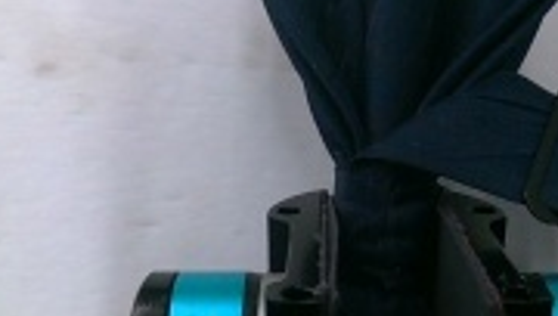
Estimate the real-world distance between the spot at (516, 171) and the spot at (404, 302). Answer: 2.4 centimetres
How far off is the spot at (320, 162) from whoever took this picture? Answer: 12.5 centimetres
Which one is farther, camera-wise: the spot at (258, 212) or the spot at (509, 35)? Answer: the spot at (258, 212)
